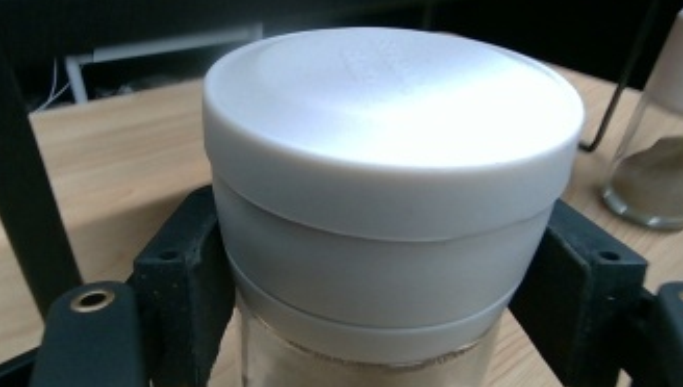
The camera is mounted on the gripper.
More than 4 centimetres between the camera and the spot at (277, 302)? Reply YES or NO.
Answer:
YES.
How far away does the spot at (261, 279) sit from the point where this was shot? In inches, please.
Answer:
2.7
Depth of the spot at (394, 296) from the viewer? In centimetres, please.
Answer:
6.2
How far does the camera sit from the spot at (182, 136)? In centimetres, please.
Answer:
35.2
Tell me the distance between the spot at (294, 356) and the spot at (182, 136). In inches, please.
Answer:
12.3
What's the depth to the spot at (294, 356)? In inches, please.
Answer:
2.9
